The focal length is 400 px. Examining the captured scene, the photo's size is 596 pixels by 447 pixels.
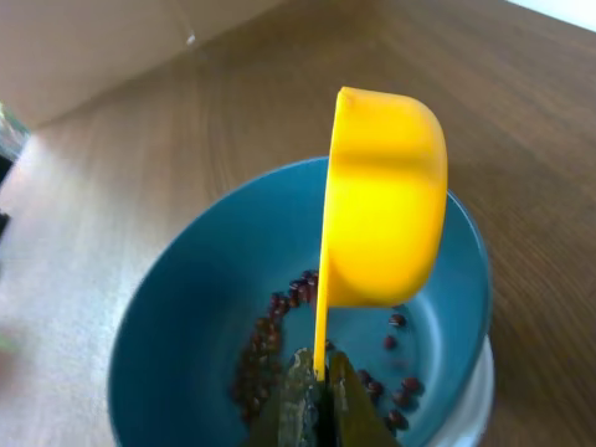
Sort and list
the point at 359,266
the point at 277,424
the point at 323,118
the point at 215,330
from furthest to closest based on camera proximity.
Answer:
the point at 323,118 → the point at 215,330 → the point at 359,266 → the point at 277,424

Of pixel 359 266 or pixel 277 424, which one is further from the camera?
pixel 359 266

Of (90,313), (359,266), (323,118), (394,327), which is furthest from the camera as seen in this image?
(323,118)

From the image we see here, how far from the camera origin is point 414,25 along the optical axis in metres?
0.542

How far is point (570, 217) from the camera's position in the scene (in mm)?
256

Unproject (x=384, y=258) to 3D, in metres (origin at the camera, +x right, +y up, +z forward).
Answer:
(0.022, -0.009, 0.099)

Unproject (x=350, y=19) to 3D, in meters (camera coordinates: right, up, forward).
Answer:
(0.086, 0.330, 0.643)

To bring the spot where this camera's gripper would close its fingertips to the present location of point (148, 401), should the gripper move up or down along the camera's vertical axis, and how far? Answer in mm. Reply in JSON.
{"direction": "down", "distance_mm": 43}

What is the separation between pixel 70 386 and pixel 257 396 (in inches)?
7.98

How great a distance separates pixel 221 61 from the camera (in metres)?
0.732

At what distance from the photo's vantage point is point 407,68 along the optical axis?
1.532ft

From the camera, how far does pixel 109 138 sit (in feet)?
2.230

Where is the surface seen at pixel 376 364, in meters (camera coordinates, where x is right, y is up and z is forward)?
(0.040, -0.071, 0.201)

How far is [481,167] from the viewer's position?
31.8 centimetres

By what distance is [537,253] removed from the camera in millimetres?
249

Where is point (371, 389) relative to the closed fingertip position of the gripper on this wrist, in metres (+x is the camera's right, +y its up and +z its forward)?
(0.029, -0.045, 0.095)

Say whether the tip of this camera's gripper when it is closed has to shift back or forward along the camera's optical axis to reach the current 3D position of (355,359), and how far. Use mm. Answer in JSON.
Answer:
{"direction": "forward", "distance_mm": 113}

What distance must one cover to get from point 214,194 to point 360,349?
0.279 m

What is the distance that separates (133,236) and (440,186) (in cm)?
40.7

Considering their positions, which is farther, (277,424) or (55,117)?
(55,117)

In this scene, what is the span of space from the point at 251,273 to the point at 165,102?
542 mm

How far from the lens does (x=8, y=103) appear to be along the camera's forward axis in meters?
0.869

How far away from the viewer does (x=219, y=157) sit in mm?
494

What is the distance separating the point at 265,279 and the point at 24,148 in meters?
0.791

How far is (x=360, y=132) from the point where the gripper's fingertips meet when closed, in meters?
0.059

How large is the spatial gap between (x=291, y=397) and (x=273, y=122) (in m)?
0.460

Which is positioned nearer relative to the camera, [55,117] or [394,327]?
[394,327]
